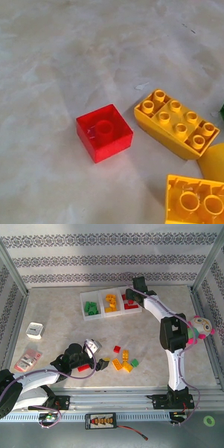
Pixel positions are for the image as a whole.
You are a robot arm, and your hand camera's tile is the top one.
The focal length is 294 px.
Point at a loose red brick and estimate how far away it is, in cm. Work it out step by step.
Pixel: (103, 133)
Edge pixels: (94, 110), (115, 154)
Span in the image = sqrt((115 - 94)^2 + (154 - 110)^2) = 49 px
Real span ≈ 3.6 cm
Distance = focal length * real span / span in the image = 294 * 3.6 / 49 = 21.6 cm
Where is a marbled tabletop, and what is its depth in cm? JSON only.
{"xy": [47, 27], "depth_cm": 31.7}
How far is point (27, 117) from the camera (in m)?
0.240
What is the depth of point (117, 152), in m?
0.225
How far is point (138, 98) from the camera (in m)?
0.267
